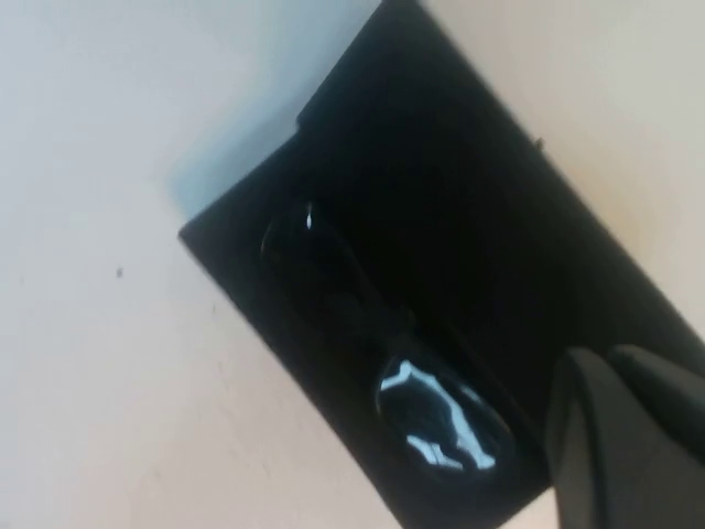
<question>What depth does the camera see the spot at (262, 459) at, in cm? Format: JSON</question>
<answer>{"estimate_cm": 30.3}</answer>
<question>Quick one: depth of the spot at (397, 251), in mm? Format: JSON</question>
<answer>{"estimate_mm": 280}</answer>
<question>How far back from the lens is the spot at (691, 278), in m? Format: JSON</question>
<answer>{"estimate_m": 0.291}</answer>
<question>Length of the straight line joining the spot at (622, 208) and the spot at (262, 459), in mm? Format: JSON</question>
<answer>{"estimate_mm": 195}</answer>
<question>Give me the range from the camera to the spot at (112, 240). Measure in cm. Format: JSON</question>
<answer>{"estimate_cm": 32.4}</answer>
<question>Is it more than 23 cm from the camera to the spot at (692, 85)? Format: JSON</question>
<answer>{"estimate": true}</answer>
